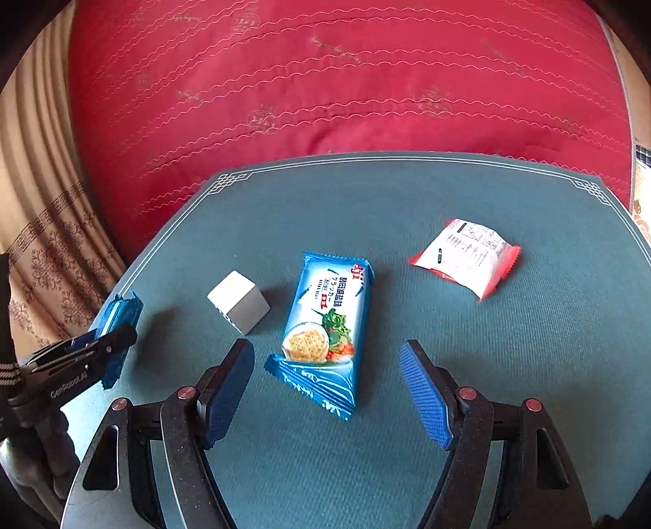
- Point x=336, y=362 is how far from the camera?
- 0.131 m.
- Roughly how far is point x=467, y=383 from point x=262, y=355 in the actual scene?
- 0.136 m.
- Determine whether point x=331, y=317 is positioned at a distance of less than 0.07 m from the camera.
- No.
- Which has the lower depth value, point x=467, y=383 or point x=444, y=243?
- Point x=467, y=383.
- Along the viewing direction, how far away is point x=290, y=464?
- 0.112 m.
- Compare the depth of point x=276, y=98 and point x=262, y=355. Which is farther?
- Point x=276, y=98.
